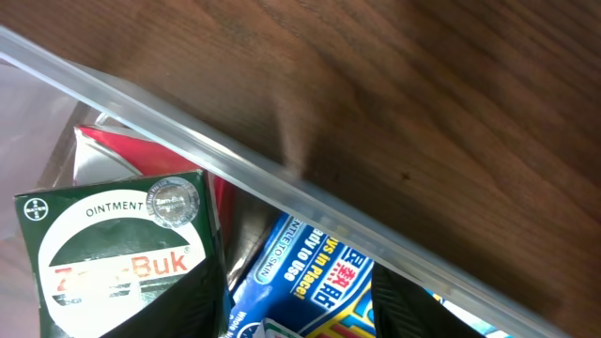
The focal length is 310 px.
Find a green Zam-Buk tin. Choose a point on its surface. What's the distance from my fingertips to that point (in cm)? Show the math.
Where the fingertips would meet: pixel (297, 279), depth ≈ 9.5 cm
Green Zam-Buk tin: pixel (119, 235), depth ≈ 10.8 cm
Forward = object depth − fingertip depth = 10.8 − 9.5 = 1.3 cm
Right of the fingertips ≈ -6.3 cm
Down from the fingertips ≈ -1.1 cm
Total distance = √(forward² + right² + down²) = √(1.3² + (-6.3)² + (-1.1)²) = 6.5 cm
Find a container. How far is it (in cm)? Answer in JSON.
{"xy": [105, 92], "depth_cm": 7.4}
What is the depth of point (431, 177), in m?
0.174
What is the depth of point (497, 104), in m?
0.170
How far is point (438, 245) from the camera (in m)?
0.180
